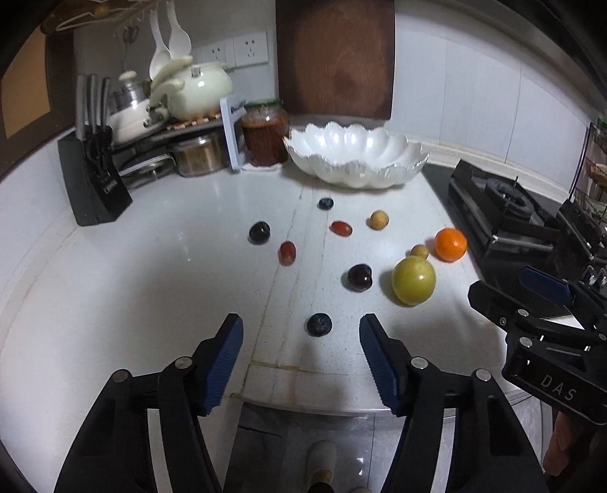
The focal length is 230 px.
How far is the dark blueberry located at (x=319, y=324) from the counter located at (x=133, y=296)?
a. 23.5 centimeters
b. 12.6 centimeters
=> a. 23.5 centimeters
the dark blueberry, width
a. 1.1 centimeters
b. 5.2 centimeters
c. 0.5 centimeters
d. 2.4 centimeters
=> d. 2.4 centimeters
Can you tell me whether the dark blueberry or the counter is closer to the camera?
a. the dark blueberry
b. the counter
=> a. the dark blueberry
